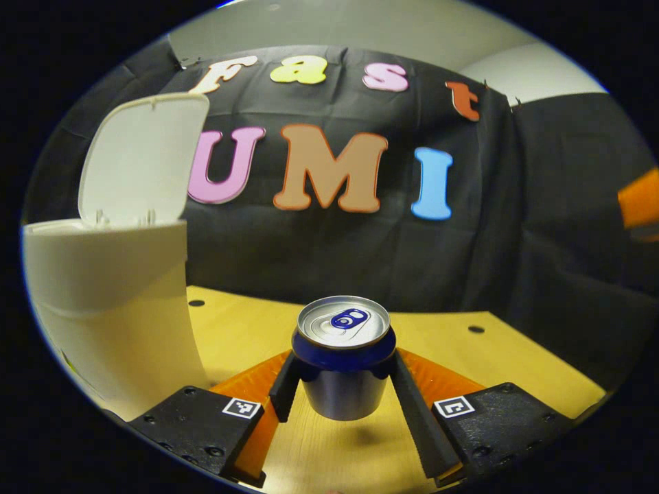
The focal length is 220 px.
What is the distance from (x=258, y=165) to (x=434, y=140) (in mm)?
574

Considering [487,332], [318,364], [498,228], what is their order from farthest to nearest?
[498,228]
[487,332]
[318,364]

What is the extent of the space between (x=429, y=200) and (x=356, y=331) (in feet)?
2.025

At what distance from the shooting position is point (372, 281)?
639mm

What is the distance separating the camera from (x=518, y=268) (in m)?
0.539

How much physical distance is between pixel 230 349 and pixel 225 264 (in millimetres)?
361

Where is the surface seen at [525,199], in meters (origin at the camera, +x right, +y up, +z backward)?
(0.728, 0.209, -0.545)

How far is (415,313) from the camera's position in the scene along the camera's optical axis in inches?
23.49

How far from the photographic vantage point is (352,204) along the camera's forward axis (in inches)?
23.94

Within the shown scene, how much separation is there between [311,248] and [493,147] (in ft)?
2.577

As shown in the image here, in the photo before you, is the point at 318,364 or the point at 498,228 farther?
the point at 498,228

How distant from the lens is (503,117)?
523 millimetres

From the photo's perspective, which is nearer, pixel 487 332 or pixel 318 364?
pixel 318 364

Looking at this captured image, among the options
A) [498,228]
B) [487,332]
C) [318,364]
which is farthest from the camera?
[498,228]

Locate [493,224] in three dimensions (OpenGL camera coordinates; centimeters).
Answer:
(54.9, 9.1, -57.3)

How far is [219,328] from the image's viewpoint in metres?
0.427

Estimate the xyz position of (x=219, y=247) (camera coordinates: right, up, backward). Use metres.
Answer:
(-0.356, -0.001, -0.637)

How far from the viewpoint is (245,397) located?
72 millimetres

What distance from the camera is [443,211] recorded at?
60.4cm

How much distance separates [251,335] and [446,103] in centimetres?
106.0

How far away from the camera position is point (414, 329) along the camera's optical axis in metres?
0.494

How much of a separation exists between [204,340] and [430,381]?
0.450 m

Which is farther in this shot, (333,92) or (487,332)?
(333,92)
